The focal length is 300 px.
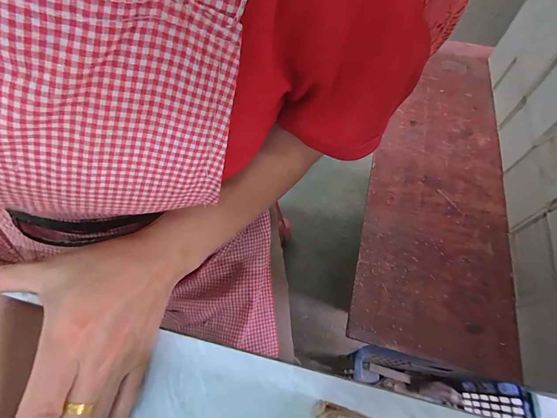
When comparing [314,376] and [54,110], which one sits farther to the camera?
[314,376]

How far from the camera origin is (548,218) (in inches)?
18.14

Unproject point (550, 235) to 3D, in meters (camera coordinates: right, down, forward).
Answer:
(0.408, 0.040, 0.445)

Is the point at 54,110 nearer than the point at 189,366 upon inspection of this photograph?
Yes

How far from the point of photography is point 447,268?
516 millimetres

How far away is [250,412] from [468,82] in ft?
2.728

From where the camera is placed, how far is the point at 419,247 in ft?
1.742

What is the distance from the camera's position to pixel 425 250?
1.727 feet

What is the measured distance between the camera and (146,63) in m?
0.122

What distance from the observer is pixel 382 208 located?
569 millimetres

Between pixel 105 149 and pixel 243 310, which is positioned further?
pixel 243 310

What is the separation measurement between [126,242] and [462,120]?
77.2 cm

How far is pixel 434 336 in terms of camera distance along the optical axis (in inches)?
18.42

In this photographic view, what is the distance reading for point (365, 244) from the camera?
0.535m

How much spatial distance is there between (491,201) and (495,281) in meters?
0.171

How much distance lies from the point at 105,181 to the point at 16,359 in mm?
162

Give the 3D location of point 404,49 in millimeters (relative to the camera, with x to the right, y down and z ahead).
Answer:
(76, -96, 180)

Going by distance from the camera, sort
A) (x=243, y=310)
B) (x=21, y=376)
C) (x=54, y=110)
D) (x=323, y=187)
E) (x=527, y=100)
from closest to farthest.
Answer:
1. (x=54, y=110)
2. (x=21, y=376)
3. (x=243, y=310)
4. (x=527, y=100)
5. (x=323, y=187)

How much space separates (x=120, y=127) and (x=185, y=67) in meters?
0.040

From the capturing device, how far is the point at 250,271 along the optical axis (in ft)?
1.210

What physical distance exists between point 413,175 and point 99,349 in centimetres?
59.9

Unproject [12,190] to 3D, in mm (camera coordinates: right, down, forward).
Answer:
(-132, -9, 150)

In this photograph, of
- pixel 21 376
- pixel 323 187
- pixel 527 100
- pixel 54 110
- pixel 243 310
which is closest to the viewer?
pixel 54 110
